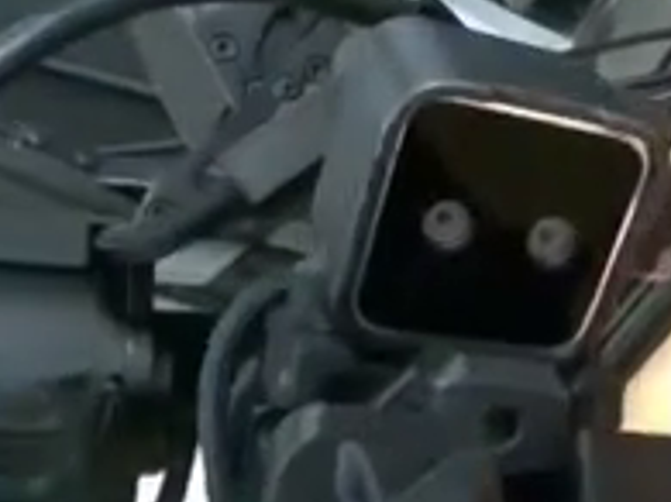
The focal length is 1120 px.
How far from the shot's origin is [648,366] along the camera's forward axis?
1.725 feet

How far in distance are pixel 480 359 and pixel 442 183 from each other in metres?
0.028

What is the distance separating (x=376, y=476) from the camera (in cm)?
14.7

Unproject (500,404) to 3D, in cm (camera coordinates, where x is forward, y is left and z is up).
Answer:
(16.3, -2.4, -2.3)

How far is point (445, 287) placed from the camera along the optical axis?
180mm

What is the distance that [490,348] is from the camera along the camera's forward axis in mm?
181

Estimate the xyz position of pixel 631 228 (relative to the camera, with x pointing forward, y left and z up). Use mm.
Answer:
(179, -49, 4)

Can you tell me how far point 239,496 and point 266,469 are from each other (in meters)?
0.015

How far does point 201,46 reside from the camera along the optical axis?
25.1cm

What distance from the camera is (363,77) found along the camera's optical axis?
183mm

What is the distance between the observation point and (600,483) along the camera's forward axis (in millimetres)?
154

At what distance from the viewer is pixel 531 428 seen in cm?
16.2

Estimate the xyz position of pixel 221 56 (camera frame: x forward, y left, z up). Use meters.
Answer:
(0.247, 0.022, 0.040)

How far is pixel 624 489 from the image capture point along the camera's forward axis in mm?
155
